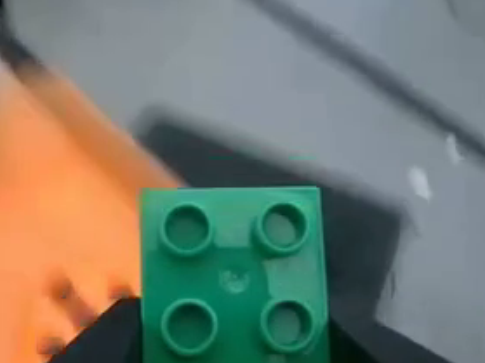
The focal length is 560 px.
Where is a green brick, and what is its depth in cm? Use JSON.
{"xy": [233, 240], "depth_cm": 9.6}
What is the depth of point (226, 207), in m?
0.097
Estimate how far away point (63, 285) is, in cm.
31.8
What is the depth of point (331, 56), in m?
1.722
